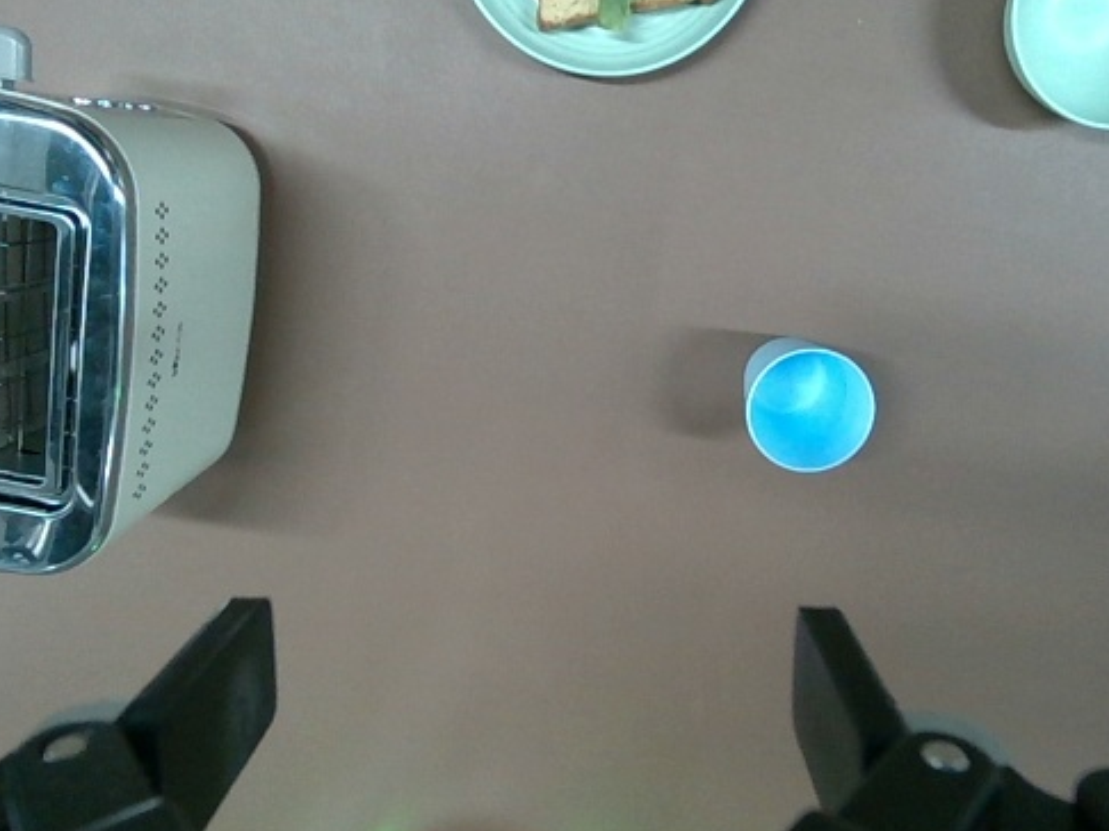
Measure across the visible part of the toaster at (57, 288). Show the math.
Actual size ~ 25.1 cm
Edge pixels: (57, 99), (57, 569)
Size in the image = 569 - 99 = 470 px
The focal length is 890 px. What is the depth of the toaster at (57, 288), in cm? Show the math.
Distance from the camera = focal length * actual size / size in the image = 890 * 25.1 / 470 = 47.5 cm
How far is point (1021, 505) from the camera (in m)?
0.624
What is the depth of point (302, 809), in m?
0.691
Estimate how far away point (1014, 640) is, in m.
0.643
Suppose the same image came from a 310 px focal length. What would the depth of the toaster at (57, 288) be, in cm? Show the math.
Distance from the camera = focal length * actual size / size in the image = 310 * 25.1 / 470 = 16.6 cm
